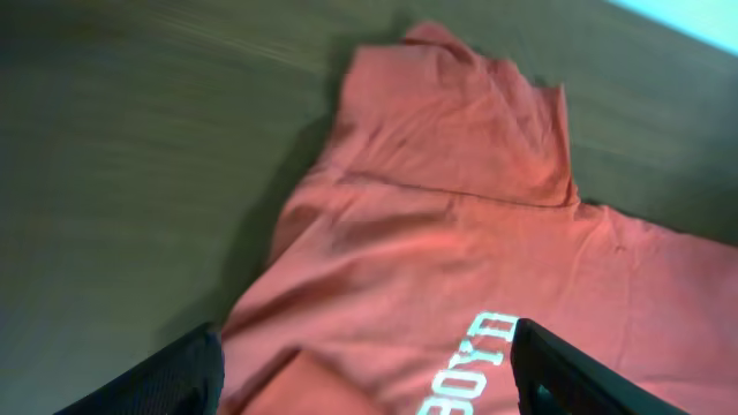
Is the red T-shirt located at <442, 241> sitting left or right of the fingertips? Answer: Should be right.
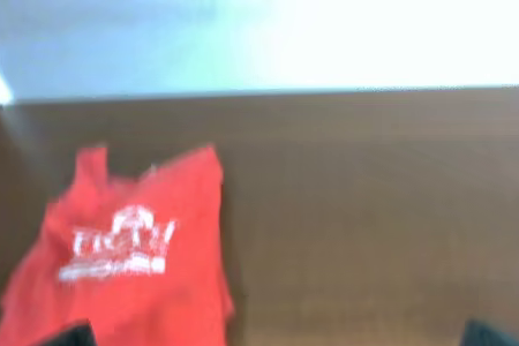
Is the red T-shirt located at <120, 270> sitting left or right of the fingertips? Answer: Should be left.
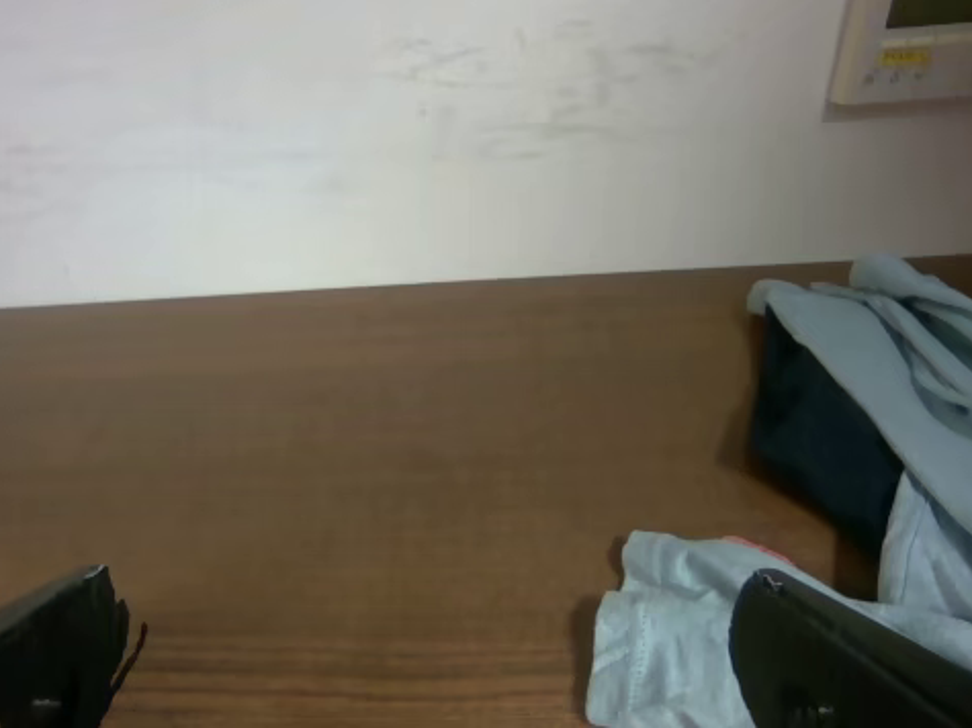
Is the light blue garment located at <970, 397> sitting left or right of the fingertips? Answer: Should be right.
